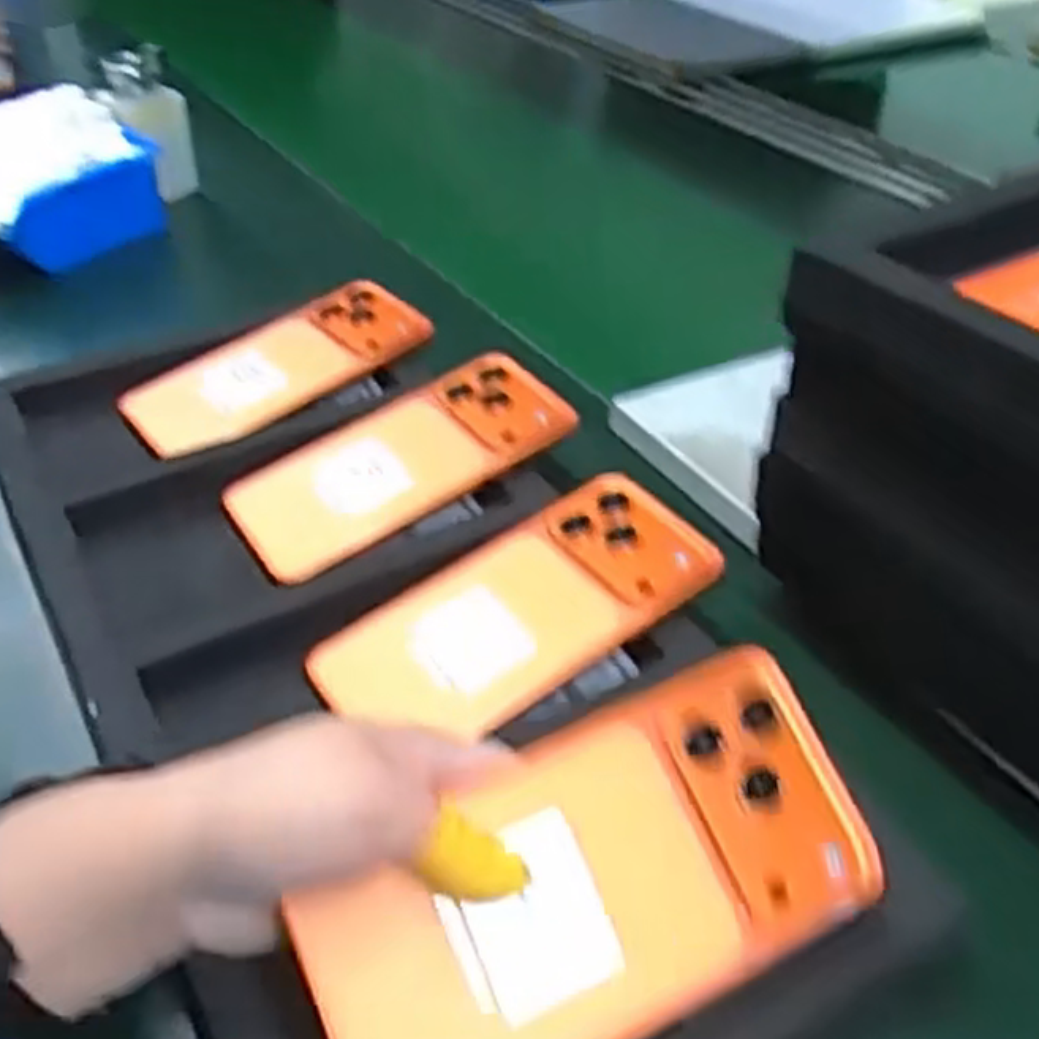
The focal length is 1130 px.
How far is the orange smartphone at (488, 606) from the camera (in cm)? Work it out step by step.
Edge pixels: (341, 714), (676, 513)
Actual size across the view ≈ 15.9 cm
Size in pixels = √((676 - 341)² + (714 - 513)²) = 391 px
Depth = focal length · actual size / size in pixels = 1130 · 15.9 / 391 = 46.0 cm
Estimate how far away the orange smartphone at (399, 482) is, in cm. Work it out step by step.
Edge pixels: (245, 544), (549, 387)
Actual size across the view ≈ 16.6 cm
Size in pixels = √((549 - 245)² + (544 - 387)²) = 342 px
Depth = focal length · actual size / size in pixels = 1130 · 16.6 / 342 = 54.8 cm
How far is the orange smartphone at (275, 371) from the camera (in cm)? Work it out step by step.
Edge pixels: (138, 437), (408, 304)
Actual size across the view ≈ 16.5 cm
Size in pixels = √((408 - 138)² + (437 - 304)²) = 301 px
Depth = focal length · actual size / size in pixels = 1130 · 16.5 / 301 = 61.9 cm
